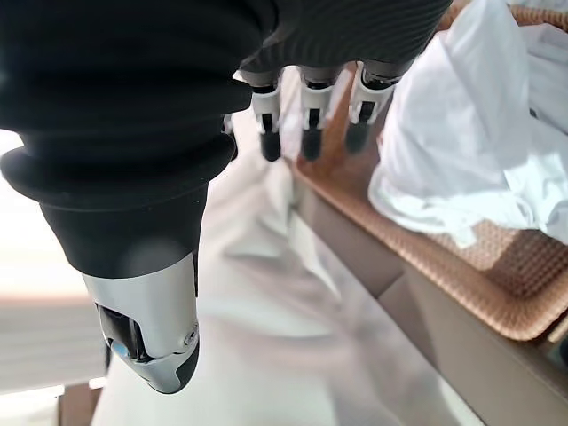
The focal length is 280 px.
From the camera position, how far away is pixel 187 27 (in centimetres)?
4.8

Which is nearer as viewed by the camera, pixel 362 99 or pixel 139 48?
pixel 139 48

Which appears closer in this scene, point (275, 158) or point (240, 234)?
point (275, 158)

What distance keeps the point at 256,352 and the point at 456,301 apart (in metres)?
0.202

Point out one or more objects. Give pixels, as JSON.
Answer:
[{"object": "white cloth", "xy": [461, 160]}]

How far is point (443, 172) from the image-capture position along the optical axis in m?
0.285

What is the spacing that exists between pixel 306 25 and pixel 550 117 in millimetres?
290

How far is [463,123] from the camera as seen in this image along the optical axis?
0.260 metres

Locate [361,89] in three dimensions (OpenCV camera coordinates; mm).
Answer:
(42, -64, 130)

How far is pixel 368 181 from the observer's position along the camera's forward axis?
0.406 meters

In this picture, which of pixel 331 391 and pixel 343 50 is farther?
pixel 331 391

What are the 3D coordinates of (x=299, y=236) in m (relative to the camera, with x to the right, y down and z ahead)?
(0.040, 0.013, 0.382)

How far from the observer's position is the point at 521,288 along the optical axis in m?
0.272

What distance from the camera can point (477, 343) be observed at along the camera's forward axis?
9.91 inches

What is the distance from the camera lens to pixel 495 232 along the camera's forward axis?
314mm

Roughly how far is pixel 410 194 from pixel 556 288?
0.148 metres

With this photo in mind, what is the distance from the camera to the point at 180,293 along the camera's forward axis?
7.8 cm

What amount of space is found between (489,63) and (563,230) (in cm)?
15.7
